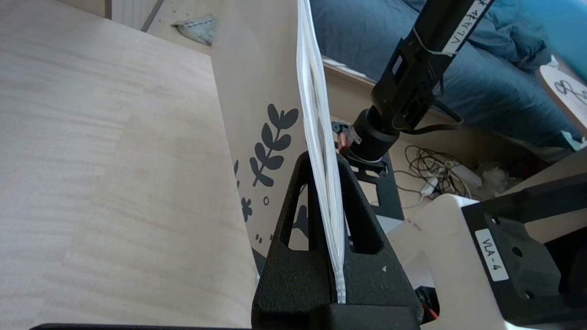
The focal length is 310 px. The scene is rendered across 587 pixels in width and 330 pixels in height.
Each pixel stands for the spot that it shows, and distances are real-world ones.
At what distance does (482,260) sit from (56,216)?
303 millimetres

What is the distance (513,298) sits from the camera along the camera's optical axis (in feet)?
0.668

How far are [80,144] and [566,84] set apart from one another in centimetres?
153.4

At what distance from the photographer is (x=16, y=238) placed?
18.0 cm

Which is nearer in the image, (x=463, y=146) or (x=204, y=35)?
(x=204, y=35)

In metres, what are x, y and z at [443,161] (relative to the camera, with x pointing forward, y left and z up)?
(1.864, -0.929, 0.019)

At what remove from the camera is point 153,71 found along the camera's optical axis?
1.005 ft

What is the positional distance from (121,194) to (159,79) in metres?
0.135

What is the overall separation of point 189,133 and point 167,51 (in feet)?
0.387

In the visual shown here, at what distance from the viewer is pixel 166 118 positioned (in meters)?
0.278

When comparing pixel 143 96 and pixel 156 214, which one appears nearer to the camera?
pixel 156 214

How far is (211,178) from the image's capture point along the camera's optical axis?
0.260m

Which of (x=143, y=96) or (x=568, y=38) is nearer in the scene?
(x=143, y=96)

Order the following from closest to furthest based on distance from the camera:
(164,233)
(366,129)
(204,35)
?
(164,233) → (366,129) → (204,35)

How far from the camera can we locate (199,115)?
29.7cm

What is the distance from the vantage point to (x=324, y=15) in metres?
1.229

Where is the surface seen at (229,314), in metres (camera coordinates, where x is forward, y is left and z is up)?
(0.204, 0.043, -0.102)

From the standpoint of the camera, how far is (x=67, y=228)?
0.636 feet

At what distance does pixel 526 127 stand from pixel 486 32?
567mm

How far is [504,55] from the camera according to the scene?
5.617 ft

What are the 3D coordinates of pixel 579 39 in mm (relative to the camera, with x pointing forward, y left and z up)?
(1871, -1773, 781)

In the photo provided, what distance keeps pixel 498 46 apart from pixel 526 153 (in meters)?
0.722

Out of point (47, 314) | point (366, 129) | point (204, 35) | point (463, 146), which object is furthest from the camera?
point (463, 146)
